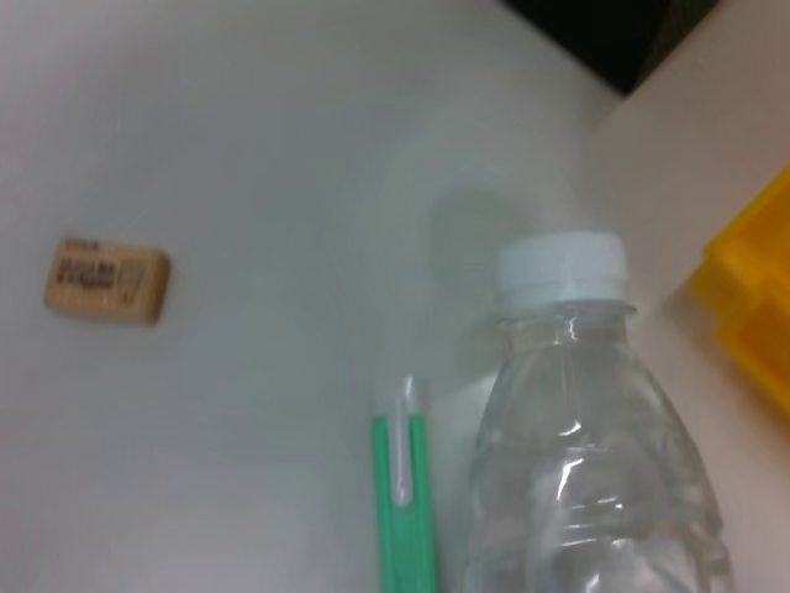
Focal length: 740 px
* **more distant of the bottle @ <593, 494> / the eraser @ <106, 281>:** The eraser.
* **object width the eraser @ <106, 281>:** 23 millimeters.
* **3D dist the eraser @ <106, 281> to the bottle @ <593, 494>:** 153 millimeters.
